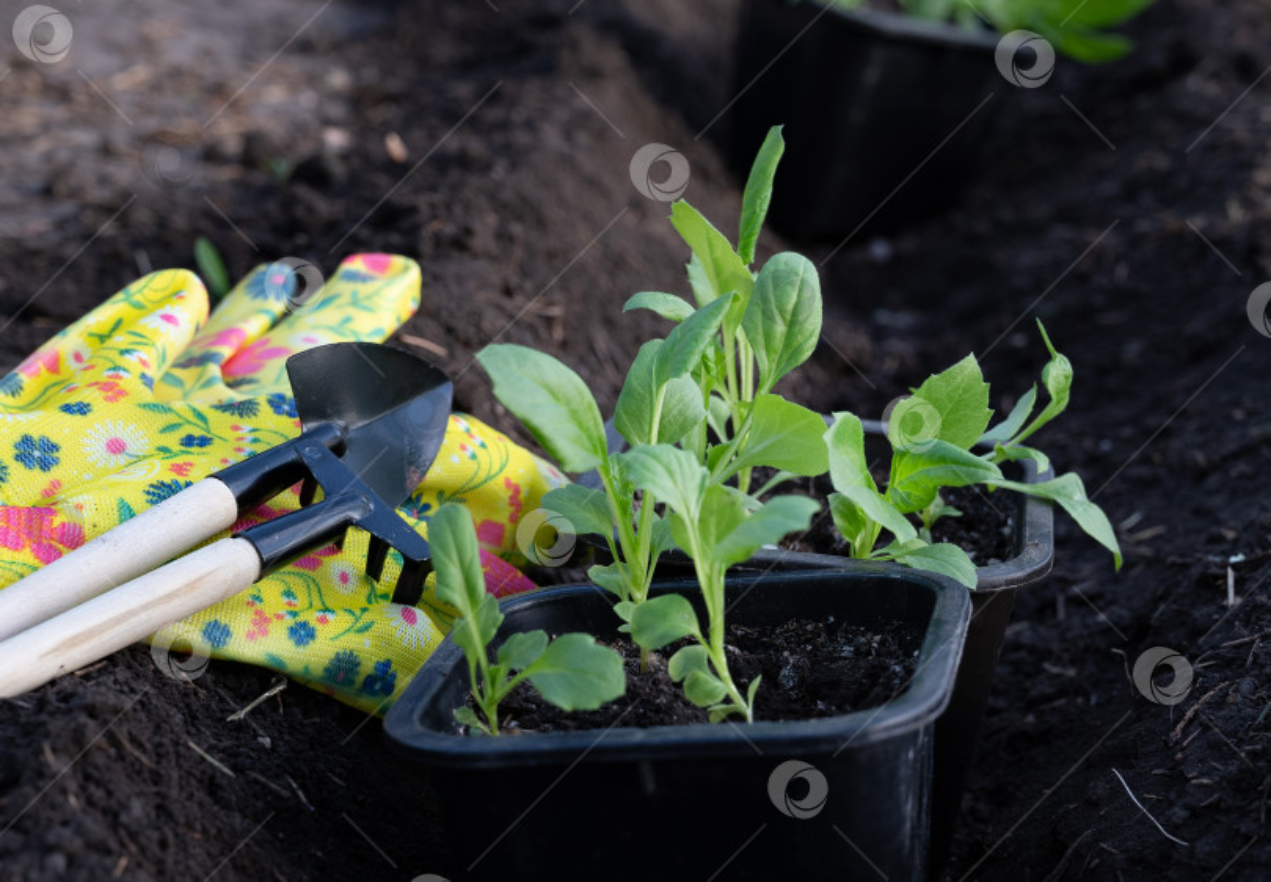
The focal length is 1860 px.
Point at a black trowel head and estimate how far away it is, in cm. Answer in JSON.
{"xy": [375, 411], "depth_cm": 43.9}
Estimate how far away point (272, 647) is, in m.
0.40
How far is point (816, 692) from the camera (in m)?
0.37
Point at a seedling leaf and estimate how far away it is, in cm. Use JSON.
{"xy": [783, 316], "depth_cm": 39.0}
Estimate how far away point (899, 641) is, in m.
0.38
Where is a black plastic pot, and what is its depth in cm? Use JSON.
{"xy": [700, 765], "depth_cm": 33.9}
